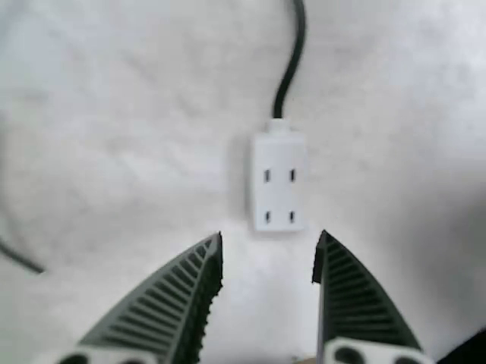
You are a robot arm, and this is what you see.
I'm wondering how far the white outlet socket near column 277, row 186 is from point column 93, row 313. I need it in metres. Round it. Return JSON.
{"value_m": 0.15}
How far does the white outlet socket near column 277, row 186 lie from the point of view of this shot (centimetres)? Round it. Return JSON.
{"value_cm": 18}
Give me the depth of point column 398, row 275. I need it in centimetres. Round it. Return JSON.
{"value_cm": 21}
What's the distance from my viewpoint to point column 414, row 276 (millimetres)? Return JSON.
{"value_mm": 208}
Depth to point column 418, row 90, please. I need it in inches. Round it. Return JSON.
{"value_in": 6}
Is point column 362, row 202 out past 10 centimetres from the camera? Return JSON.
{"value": true}
